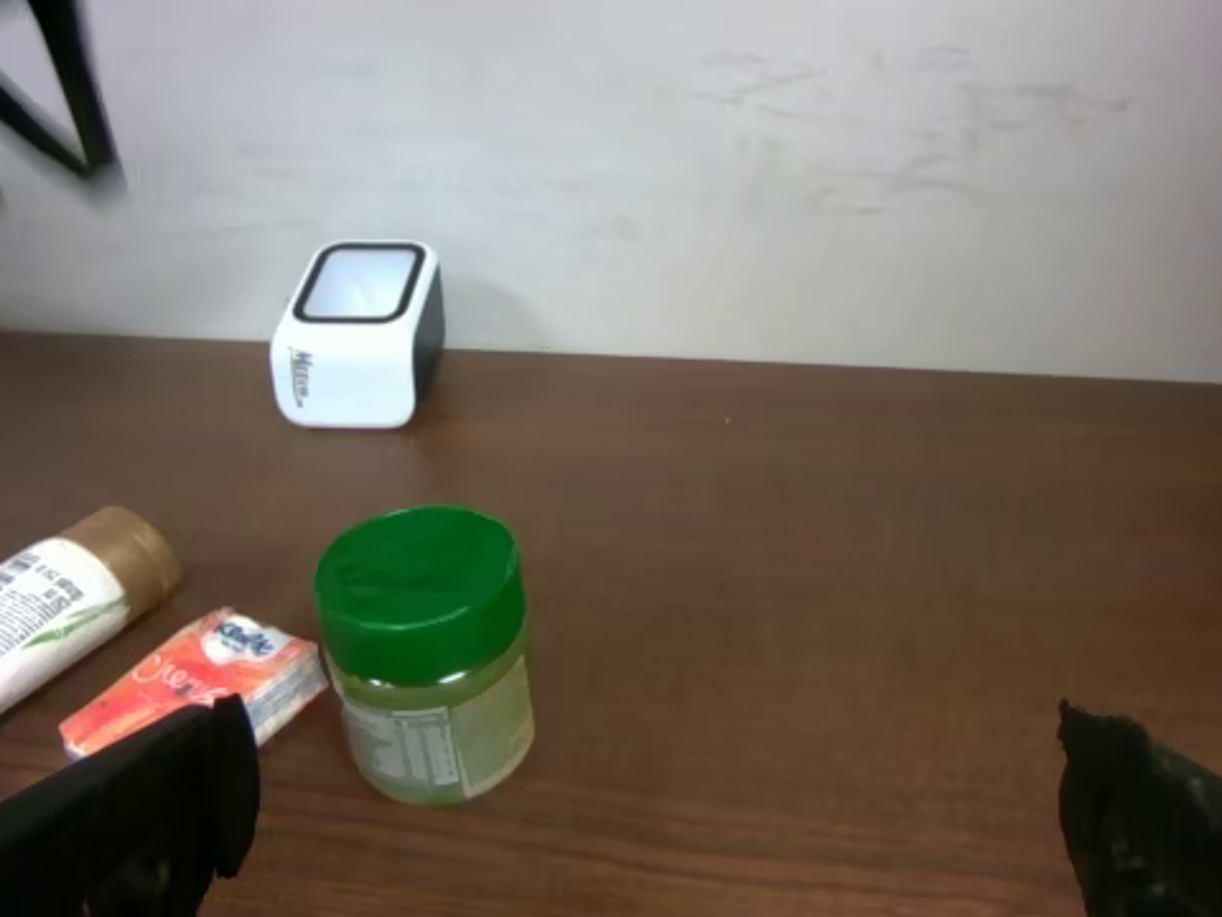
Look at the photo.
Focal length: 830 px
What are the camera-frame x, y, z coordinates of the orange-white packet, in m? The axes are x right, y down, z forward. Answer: (-0.156, 0.075, 0.313)
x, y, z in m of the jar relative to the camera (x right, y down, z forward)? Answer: (-0.067, 0.042, 0.257)
